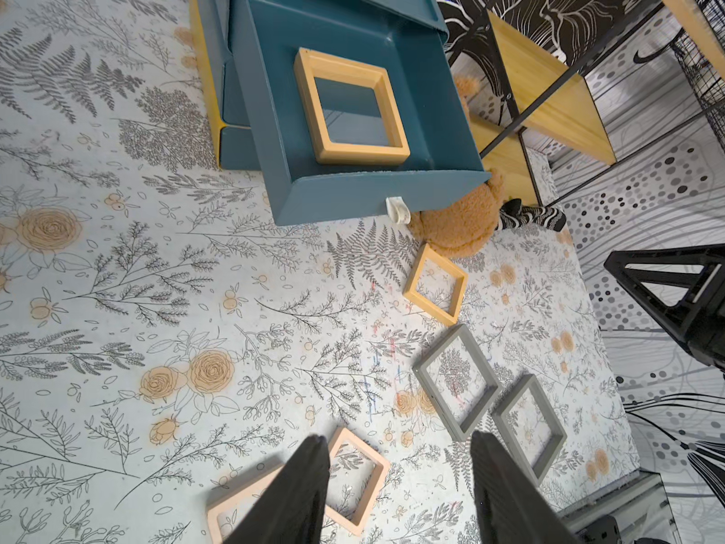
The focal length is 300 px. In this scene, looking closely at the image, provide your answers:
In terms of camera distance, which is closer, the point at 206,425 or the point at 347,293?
the point at 206,425

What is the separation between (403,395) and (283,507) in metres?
0.348

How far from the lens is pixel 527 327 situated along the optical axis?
54.4 centimetres

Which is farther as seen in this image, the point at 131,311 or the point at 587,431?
the point at 587,431

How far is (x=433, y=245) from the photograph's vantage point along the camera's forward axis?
466 mm

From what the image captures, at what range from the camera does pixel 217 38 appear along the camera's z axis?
0.268 meters

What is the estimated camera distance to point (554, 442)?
473mm

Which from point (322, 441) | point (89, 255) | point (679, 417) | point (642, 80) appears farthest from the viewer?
point (642, 80)

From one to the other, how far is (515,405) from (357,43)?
519 millimetres

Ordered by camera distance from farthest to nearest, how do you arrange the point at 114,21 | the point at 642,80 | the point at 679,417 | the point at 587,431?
the point at 642,80 > the point at 679,417 > the point at 587,431 > the point at 114,21

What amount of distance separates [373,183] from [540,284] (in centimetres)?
53.5

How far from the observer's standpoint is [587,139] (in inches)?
19.87

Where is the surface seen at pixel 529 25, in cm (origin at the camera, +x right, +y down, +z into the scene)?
(31.8, -43.7, 54.6)

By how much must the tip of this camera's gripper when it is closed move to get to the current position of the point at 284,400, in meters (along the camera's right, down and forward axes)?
(-0.092, 0.078, 0.241)

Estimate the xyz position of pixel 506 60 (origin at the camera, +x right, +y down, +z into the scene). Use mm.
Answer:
(226, -308, 454)

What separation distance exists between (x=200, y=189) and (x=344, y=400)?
28.3 cm

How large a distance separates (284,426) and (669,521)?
0.812m

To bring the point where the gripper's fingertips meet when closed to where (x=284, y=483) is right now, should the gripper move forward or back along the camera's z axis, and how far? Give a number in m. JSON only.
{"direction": "back", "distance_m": 0.018}

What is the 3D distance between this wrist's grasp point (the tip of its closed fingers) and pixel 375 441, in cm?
30.2

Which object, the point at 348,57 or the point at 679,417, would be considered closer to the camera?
the point at 348,57

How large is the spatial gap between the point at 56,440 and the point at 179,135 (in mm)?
296

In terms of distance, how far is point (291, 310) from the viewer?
1.211 ft

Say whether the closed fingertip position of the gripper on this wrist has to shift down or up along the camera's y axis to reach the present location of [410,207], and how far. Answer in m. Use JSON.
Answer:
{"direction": "up", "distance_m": 0.108}

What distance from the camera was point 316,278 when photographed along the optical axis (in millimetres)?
395

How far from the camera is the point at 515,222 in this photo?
59.2 cm

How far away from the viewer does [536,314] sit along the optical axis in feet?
1.862

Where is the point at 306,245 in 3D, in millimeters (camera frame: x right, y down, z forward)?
(-70, -31, 403)
